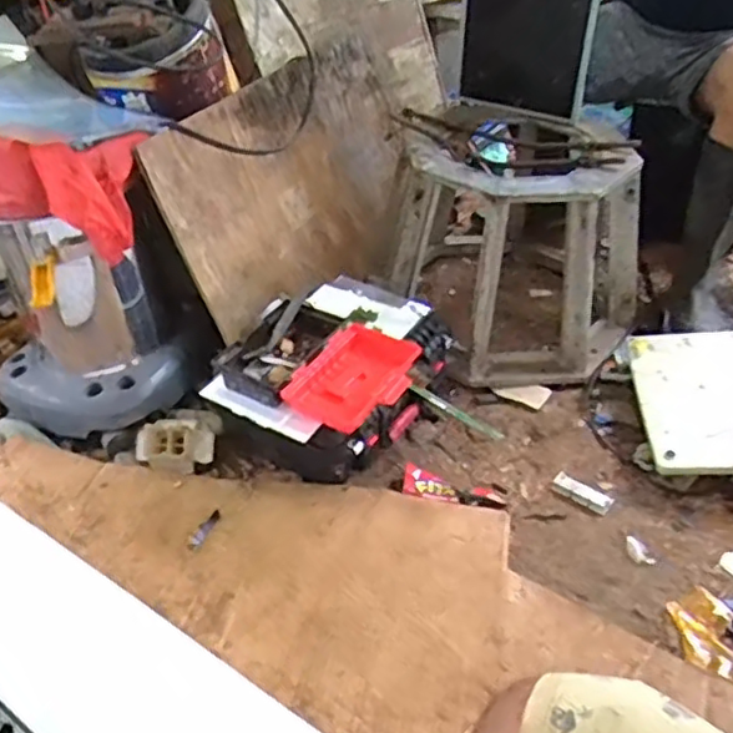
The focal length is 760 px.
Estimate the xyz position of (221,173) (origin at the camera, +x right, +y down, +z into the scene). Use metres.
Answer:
(-0.251, -0.332, 1.287)

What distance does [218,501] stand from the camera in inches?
46.58

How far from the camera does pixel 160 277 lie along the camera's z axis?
1340mm

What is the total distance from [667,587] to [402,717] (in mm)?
413

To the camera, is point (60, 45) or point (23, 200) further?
point (60, 45)

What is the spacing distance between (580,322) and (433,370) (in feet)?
0.947

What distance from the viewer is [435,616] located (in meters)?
0.985

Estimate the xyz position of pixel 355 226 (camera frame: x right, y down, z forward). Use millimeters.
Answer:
(-24, -295, 1591)

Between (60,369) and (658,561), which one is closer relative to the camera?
(658,561)

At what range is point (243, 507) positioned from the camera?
1167 millimetres

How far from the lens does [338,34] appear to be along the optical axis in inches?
60.53

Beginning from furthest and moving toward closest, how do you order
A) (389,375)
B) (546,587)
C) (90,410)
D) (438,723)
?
(90,410) → (389,375) → (546,587) → (438,723)

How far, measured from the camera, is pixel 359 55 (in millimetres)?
1572

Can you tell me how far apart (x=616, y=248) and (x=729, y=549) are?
55.8cm

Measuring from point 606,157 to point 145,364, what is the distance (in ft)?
2.880

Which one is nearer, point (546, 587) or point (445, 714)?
point (445, 714)

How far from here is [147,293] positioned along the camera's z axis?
1324mm

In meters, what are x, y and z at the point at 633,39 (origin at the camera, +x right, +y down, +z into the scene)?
(0.547, -0.673, 1.572)

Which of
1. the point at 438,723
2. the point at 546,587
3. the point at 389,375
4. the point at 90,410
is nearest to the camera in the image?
the point at 438,723

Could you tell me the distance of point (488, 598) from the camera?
1.009 m

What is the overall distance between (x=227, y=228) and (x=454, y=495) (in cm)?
58.9

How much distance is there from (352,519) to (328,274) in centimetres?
56.7

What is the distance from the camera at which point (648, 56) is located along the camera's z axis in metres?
1.522
